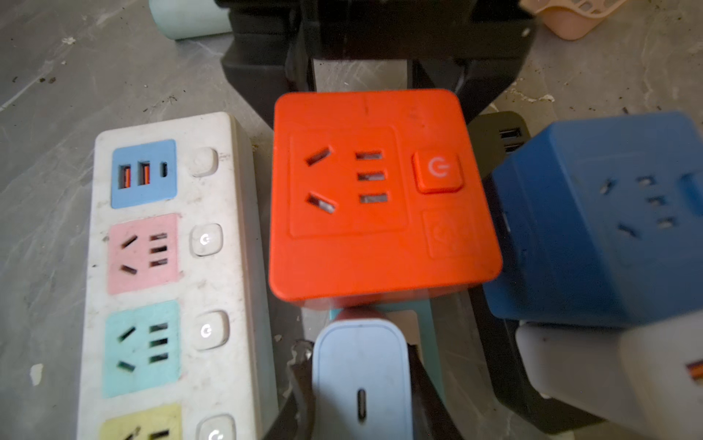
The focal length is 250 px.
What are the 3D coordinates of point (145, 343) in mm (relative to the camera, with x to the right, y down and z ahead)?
(-98, 53, 115)

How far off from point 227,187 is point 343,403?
0.114 meters

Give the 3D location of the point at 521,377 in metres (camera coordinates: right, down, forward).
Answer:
(0.078, 0.069, 0.117)

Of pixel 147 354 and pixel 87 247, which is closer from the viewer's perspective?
pixel 147 354

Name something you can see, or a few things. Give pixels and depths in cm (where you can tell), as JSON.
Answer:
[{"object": "white power strip", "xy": [236, 282], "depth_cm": 12.3}, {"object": "orange cube socket", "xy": [380, 198], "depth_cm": 7.1}, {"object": "blue cube socket", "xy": [608, 213], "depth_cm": 7.1}, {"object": "pale-blue plug", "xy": [361, 399], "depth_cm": 7.3}, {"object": "grey marbled tabletop", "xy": [37, 198]}]

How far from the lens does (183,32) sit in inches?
7.31

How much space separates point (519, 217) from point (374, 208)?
0.196 feet

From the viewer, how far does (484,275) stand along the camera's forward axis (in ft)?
0.218

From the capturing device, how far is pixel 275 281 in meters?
0.064

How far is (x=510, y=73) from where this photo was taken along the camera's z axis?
3.58 inches

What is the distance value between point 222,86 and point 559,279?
0.752 ft

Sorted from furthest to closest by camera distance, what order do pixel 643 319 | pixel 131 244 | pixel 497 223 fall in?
pixel 131 244 > pixel 497 223 > pixel 643 319

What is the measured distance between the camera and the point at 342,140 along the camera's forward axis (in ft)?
0.251

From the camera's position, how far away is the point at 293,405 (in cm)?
6.8

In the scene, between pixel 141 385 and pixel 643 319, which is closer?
pixel 643 319

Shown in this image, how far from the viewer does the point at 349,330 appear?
0.077 meters

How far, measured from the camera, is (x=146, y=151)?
0.455 feet

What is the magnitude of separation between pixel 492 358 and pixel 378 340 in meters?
0.100
